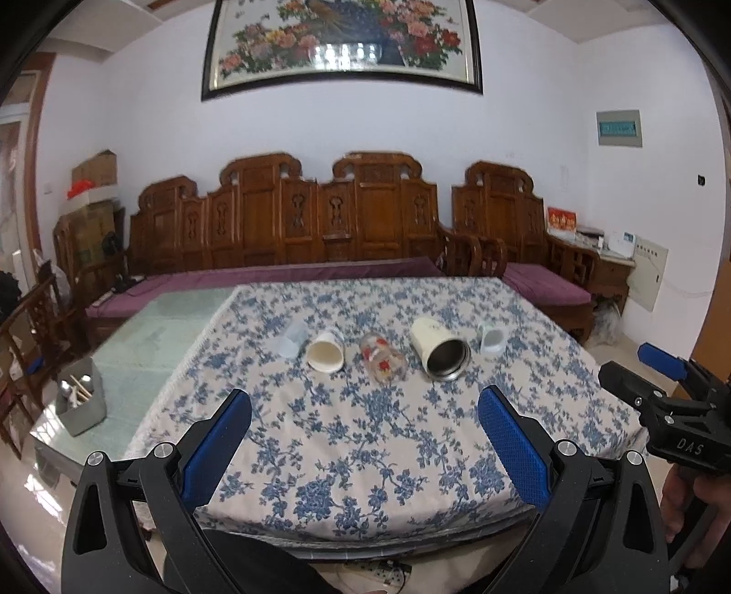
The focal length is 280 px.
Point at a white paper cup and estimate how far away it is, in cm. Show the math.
Position in the image: (325, 353)
Endpoints: (315, 339), (342, 366)
Apparent size = √((342 − 315)² + (366 − 339)²) = 38 px
Real size ≈ 7.3 cm
Distance = focal length × real size / apparent size = 280 × 7.3 / 38 = 53.8 cm
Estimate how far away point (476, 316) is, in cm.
74.0
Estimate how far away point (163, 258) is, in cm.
151.4
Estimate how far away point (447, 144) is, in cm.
146.8
